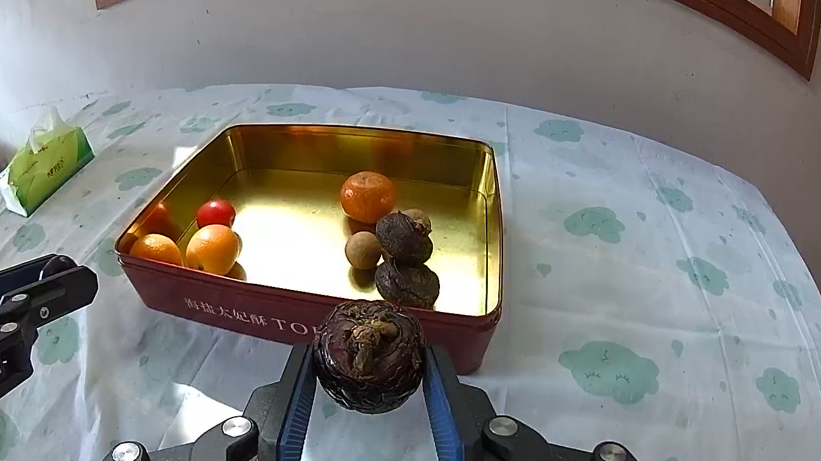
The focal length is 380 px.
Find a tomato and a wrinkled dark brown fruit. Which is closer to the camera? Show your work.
Tomato: at (218, 211), depth ≈ 26.5 cm
Wrinkled dark brown fruit: at (369, 347), depth ≈ 10.8 cm
Depths: 10.8 < 26.5
Closer: wrinkled dark brown fruit
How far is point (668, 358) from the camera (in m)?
0.187
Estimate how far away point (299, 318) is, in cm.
19.0
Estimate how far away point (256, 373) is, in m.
0.200
